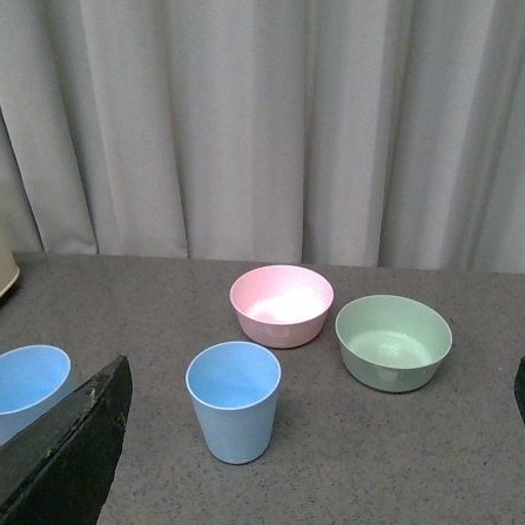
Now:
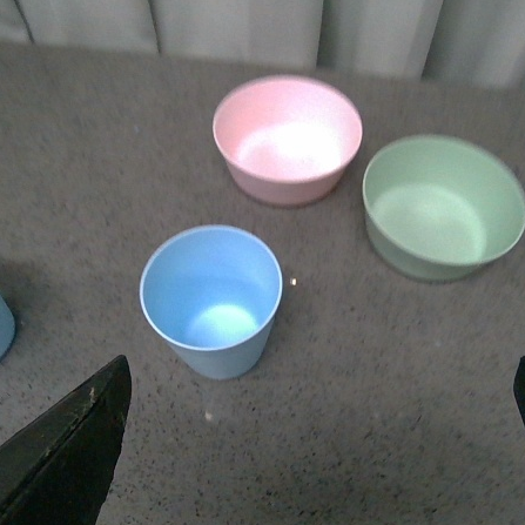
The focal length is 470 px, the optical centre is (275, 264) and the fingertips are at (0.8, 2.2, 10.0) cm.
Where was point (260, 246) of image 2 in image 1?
[266, 353]
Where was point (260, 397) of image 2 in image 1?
[268, 477]
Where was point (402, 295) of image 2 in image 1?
[373, 403]
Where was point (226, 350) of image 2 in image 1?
[243, 411]
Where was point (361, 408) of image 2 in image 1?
[347, 482]
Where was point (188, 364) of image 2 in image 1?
[212, 452]
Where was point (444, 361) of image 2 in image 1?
[409, 446]
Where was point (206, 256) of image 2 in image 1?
[228, 365]
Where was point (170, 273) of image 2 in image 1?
[203, 375]
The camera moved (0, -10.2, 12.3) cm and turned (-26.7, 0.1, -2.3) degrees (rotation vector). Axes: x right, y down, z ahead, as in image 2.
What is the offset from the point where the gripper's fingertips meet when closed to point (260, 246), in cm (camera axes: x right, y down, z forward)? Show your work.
In image 1: (266, 353)
Lens distortion: small
Corrected for the turn = (266, 353) rotated by (26.7, -0.1, 2.3) degrees = (266, 129)
Shift in y = 129 − 246 = -117 px
Pixels from centre = 129 − 264 = -135 px
Depth = (focal length × move down − pixels from centre × move ahead) / shift = (470 × (-10.2) − (-135) × 12.3) / (-117) = (-4794 − (-1660.5)) / (-117) = -3133.5 / (-117) = 26.8 cm
Right of the camera = (x − centre x) × depth / focal length = (260 − 275) × 26.8 / 470 = -0.9 cm
Down from the camera = (y − centre y) × depth / focal length = (246 − 264) × 26.8 / 470 = -1.0 cm
Offset = (right, down, depth) − fingertips = (-0.9, -1.0, 26.8) − (0.8, 2.2, 10.0) = (-1.7, -3.2, 16.8) cm
Between the fingers? no
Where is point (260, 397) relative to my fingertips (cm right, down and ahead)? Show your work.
In image 1: (268, 477)
Lens distortion: small
Corrected for the turn = (268, 477) rotated by (26.7, -0.1, 2.3) degrees = (264, 245)
Shift in y = 245 − 397 = -152 px
Pixels from centre = 245 − 264 = -19 px
Depth = (focal length × move down − pixels from centre × move ahead) / shift = (470 × (-10.2) − (-19) × 12.3) / (-152) = (-4794 − (-233.7)) / (-152) = -4560.3 / (-152) = 30.0 cm
Right of the camera = (x − centre x) × depth / focal length = (260 − 275) × 30.0 / 470 = -1.0 cm
Down from the camera = (y − centre y) × depth / focal length = (397 − 264) × 30.0 / 470 = 8.5 cm
Offset = (right, down, depth) − fingertips = (-1.0, 8.5, 30.0) − (0.8, 2.2, 10.0) = (-1.8, 6.3, 20.0) cm
Between the fingers? no
